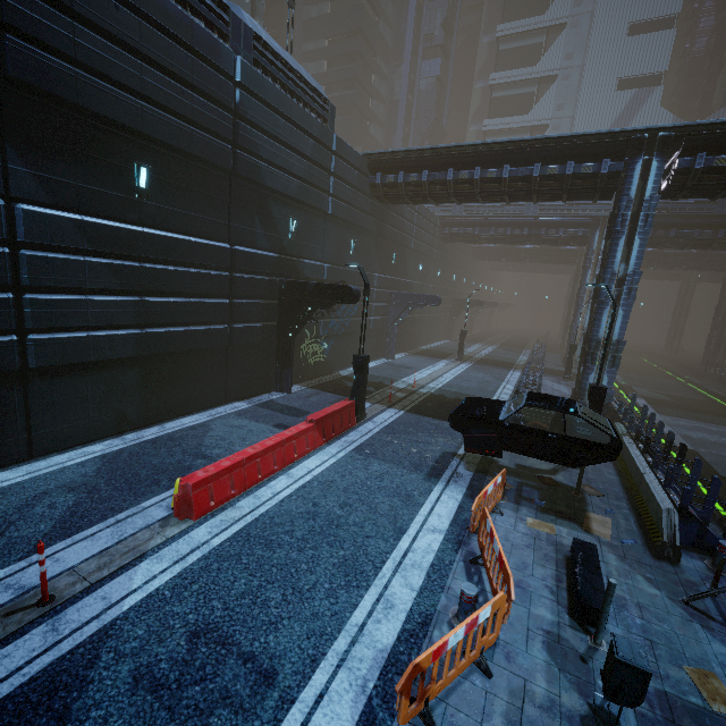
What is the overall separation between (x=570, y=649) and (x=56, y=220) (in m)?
12.8

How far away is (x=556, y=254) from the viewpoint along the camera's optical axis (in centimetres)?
4259

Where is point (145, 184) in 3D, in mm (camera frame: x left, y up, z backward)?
(6003, 4937, -10031)

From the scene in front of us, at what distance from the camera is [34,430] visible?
8805 millimetres

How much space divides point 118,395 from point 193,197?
21.2 ft

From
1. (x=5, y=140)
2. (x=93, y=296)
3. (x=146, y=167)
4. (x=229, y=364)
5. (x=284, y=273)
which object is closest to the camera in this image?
(x=5, y=140)

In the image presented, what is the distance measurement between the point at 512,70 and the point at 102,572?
68.0 m

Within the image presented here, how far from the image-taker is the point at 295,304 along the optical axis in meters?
15.1

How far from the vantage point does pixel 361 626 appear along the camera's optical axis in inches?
209

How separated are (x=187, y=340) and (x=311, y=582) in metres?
8.83

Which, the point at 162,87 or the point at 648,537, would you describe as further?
the point at 162,87

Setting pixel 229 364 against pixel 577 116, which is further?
pixel 577 116

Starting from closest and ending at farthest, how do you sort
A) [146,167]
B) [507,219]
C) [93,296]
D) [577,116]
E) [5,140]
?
[5,140] < [93,296] < [146,167] < [507,219] < [577,116]

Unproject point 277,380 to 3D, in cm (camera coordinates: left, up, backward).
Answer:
(379, -78, -1605)

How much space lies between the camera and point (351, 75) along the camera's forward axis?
44.0 metres

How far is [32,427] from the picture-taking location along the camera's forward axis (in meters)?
8.75

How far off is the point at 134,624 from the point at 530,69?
2677 inches

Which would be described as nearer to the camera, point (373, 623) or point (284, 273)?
point (373, 623)

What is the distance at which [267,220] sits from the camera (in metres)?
14.4

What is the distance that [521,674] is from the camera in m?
4.83

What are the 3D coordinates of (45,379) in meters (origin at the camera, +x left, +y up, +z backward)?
(7.71, -0.40, -8.83)

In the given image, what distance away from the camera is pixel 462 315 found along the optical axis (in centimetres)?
4866

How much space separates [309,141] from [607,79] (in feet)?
173
